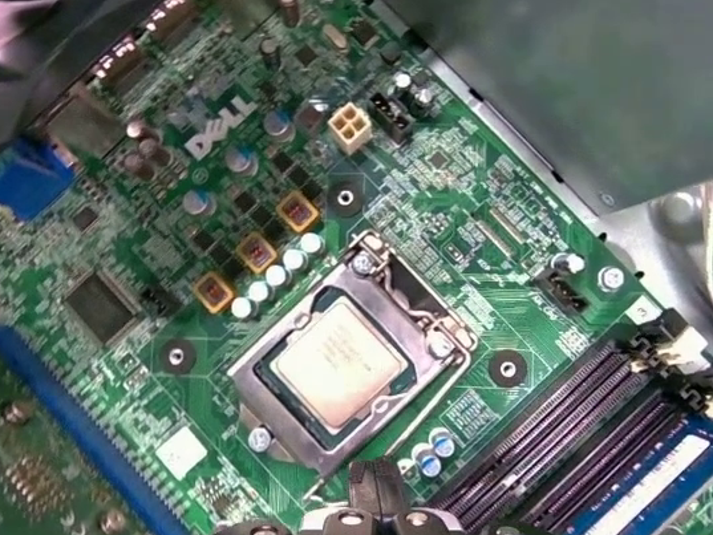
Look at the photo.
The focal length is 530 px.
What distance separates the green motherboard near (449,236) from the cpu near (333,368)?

The cpu near (333,368) lies at a distance from the green motherboard near (449,236) of about 5.5 centimetres.

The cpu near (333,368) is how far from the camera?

The distance between the lens and the cpu near (333,368) is 16.1 centimetres.

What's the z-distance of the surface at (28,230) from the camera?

From the viewpoint of this photo, the surface at (28,230) is 17.1 centimetres away.

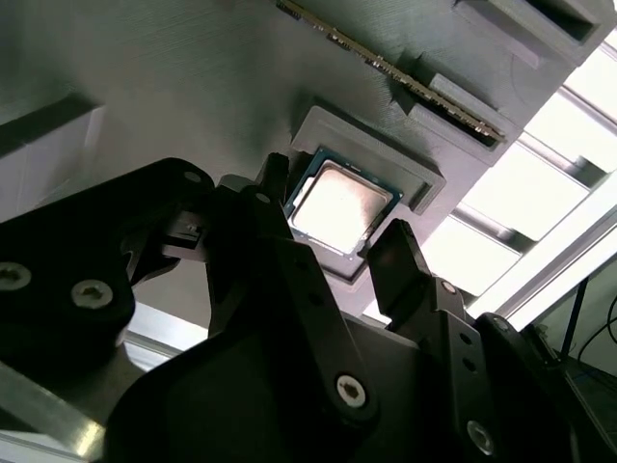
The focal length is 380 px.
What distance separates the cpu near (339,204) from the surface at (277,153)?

The surface at (277,153) lies at a distance from the cpu near (339,204) of about 3.1 centimetres.

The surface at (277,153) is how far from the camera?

The distance between the lens and the surface at (277,153) is 14.1 centimetres.

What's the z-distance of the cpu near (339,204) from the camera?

From the viewpoint of this photo, the cpu near (339,204) is 14.8 centimetres away.

